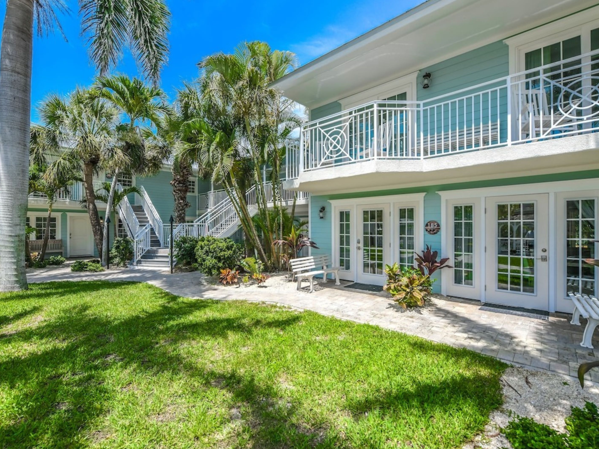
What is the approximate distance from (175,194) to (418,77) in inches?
458

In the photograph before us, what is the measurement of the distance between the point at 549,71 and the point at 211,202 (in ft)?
49.3

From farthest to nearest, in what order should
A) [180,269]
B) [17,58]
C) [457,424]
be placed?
[180,269] > [17,58] > [457,424]

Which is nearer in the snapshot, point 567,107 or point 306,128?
point 567,107

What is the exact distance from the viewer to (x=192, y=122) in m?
8.74

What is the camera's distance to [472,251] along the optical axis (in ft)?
21.8

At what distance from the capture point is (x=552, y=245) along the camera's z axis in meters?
5.62

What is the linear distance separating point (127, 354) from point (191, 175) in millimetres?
17003

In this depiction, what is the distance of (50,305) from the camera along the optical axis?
249 inches

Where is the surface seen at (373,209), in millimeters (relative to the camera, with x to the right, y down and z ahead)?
(2149, -439, 8374)

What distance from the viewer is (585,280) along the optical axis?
5.38 m

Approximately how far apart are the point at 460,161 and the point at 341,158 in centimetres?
356

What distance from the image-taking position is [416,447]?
2299 millimetres

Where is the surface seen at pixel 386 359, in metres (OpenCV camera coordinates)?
(1.12, 1.73, 3.72)

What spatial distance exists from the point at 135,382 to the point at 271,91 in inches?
332

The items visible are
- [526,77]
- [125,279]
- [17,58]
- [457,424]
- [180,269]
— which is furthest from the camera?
[180,269]

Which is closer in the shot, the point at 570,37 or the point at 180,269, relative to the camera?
the point at 570,37

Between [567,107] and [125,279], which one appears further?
[125,279]

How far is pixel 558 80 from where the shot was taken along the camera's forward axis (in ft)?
16.9

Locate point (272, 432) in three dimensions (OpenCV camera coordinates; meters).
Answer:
(-0.23, 1.78, 2.50)

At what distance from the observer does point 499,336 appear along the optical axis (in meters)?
4.51

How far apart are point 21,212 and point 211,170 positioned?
476 centimetres

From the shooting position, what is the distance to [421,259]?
22.6 feet
